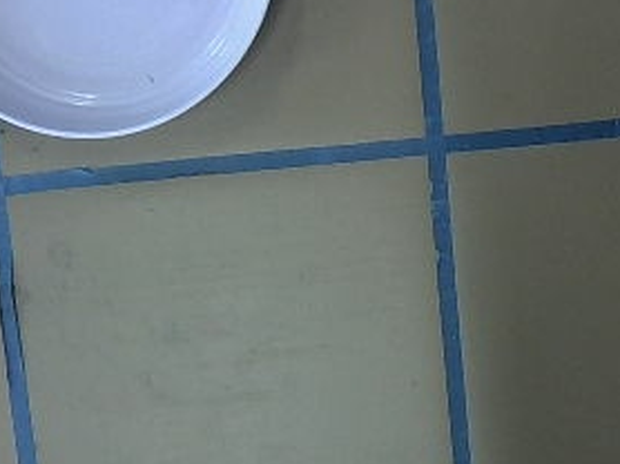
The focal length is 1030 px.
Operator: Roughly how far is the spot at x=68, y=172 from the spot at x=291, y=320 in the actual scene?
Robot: Around 145 millimetres
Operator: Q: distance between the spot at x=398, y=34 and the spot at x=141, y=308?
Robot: Around 205 millimetres
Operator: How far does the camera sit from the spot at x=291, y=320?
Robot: Around 570 millimetres
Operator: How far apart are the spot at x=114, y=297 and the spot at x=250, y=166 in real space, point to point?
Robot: Around 105 millimetres
